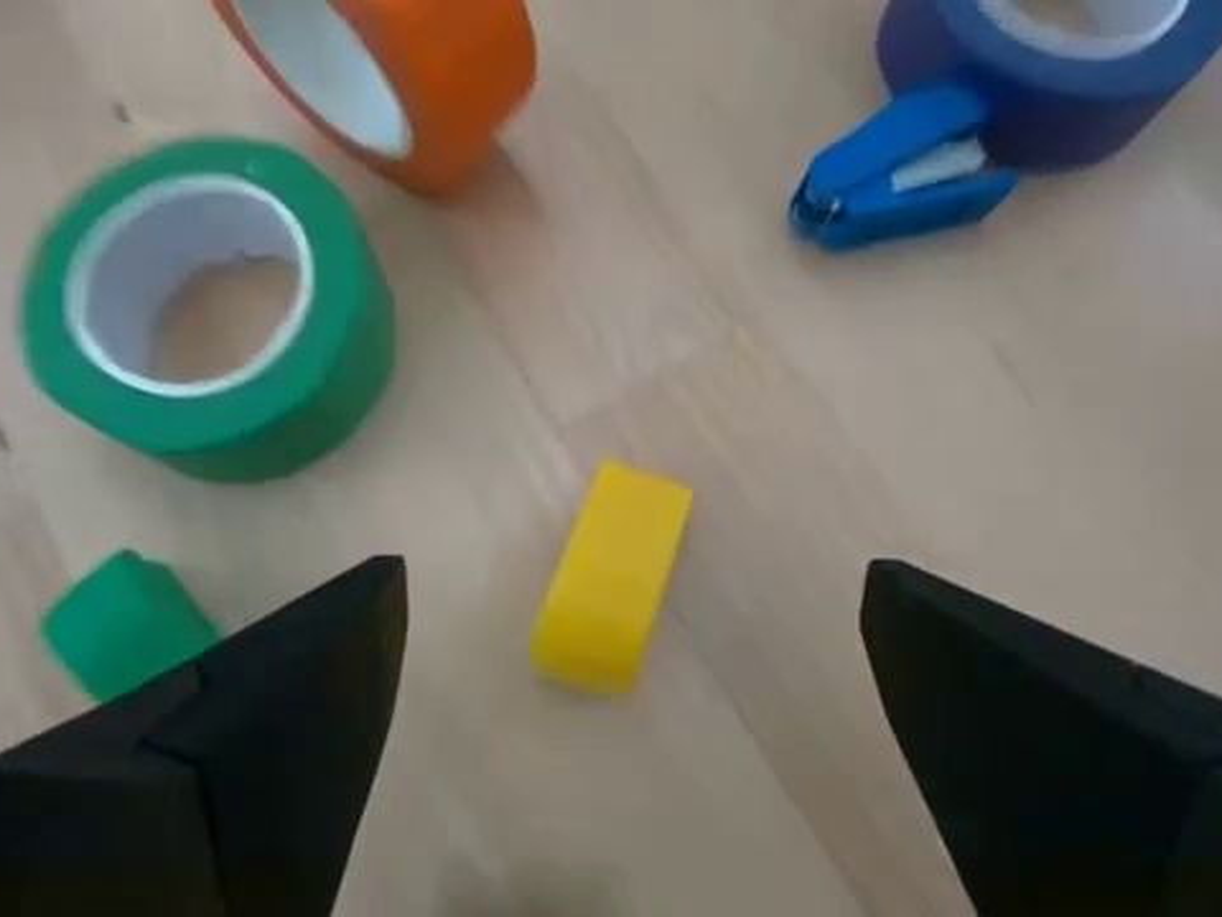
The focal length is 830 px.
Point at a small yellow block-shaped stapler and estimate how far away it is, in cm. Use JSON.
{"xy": [612, 576], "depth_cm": 13.4}
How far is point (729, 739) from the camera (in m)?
0.15
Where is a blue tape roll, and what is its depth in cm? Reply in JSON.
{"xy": [1067, 64], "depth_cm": 15.3}
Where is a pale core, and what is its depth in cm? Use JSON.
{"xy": [210, 306], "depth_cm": 16.8}
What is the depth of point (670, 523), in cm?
14.0
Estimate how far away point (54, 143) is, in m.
0.18
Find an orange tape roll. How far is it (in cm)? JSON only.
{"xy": [393, 72], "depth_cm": 13.4}
